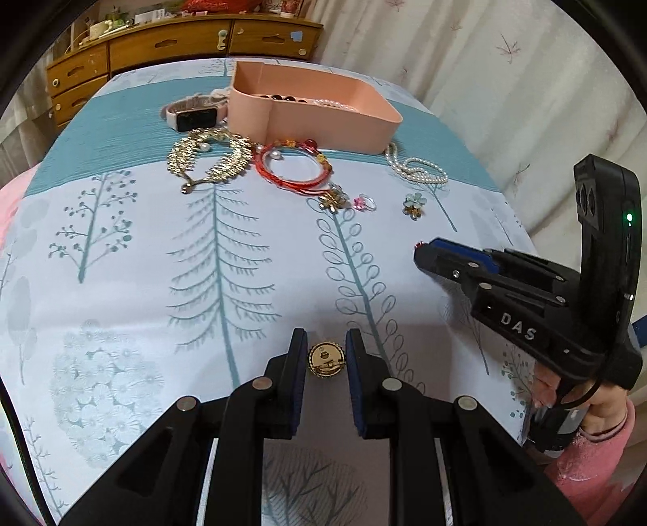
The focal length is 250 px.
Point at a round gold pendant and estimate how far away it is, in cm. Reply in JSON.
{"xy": [326, 359], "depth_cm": 11.8}
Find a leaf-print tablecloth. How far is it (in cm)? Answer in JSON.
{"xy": [120, 283], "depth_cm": 11.2}
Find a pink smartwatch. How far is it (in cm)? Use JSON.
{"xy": [194, 114], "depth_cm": 17.2}
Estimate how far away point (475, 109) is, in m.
0.324
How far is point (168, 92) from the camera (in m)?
0.214
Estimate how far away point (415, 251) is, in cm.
17.5
